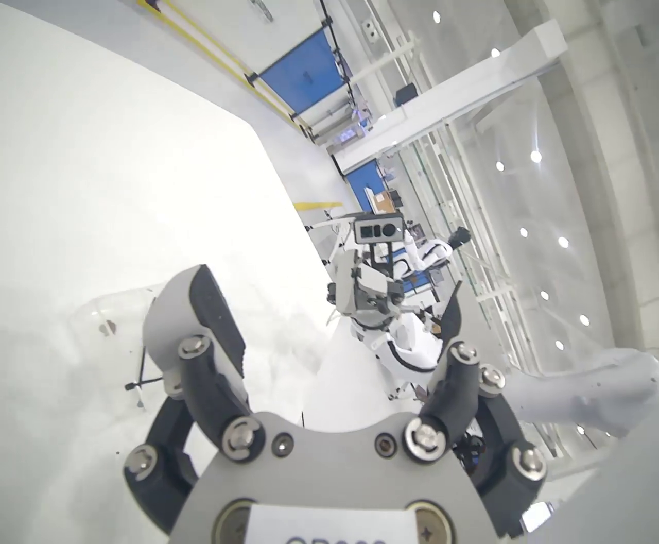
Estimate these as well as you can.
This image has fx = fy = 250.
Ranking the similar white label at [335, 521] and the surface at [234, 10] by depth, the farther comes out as the surface at [234, 10].
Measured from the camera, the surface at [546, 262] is 4.7 m away.
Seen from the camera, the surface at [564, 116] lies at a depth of 3.1 m.
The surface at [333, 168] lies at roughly 5.8 m from the camera.
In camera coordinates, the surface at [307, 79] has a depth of 3.4 m.
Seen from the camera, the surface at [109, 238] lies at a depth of 0.2 m.
